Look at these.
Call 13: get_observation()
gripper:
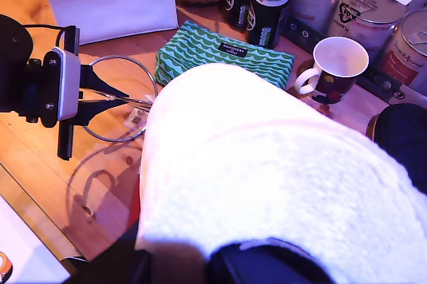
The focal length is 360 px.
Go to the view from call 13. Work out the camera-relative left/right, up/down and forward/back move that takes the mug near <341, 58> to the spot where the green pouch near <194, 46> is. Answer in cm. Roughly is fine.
Left: 22 cm / up: 4 cm / forward: 10 cm.
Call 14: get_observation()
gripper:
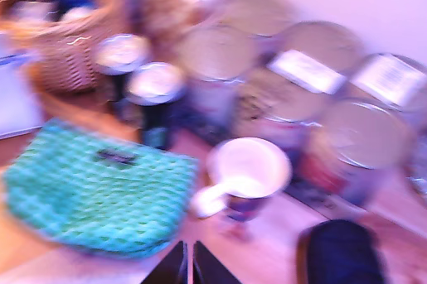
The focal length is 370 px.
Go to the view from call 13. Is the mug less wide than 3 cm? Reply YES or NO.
NO.
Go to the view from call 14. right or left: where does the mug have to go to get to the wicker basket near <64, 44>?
Left.
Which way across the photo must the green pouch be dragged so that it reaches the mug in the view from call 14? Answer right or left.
Right.
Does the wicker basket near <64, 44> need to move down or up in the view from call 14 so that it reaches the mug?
Down.
